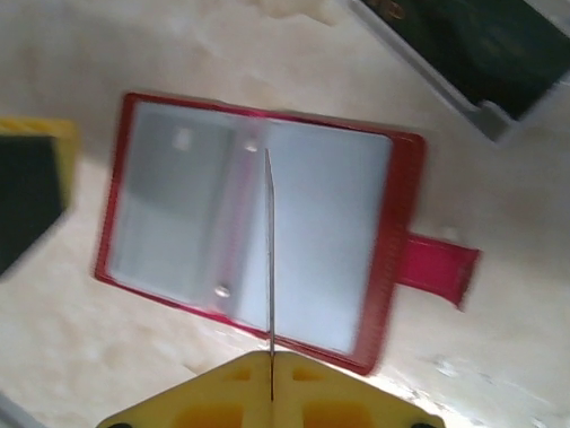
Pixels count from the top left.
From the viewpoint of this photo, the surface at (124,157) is 23.9 centimetres away.
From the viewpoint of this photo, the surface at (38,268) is 26.6 centimetres away.
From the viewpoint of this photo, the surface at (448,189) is 18.2 centimetres away.
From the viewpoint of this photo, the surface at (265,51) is 21.0 centimetres away.
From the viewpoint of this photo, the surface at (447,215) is 18.3 centimetres away.
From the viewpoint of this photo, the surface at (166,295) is 23.2 centimetres away.
